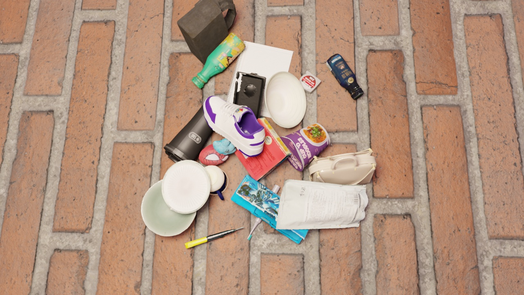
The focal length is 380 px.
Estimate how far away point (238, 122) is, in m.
1.044
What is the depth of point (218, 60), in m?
1.214
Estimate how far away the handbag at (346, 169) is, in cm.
107.9
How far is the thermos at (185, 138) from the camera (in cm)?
118.5
